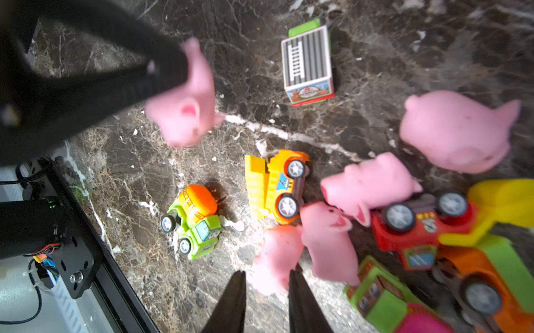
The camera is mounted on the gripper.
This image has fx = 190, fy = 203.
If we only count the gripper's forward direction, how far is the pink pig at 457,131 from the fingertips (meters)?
0.026 m
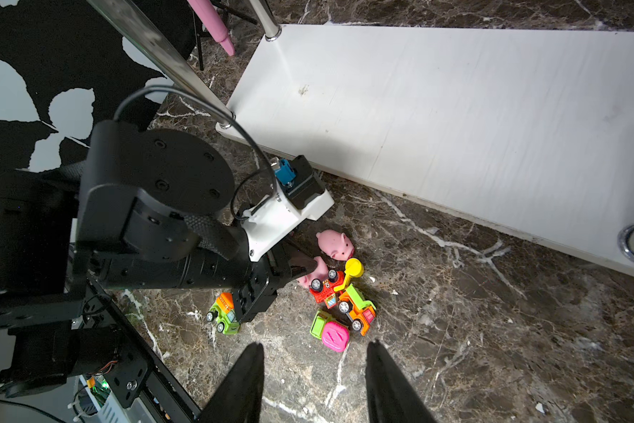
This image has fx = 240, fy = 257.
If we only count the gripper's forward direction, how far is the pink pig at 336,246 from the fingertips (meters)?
0.190 m
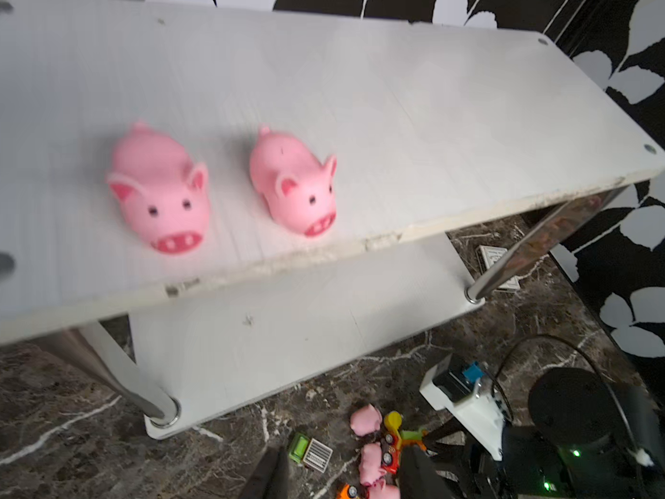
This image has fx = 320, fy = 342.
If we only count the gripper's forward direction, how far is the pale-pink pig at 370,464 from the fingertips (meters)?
0.201 m
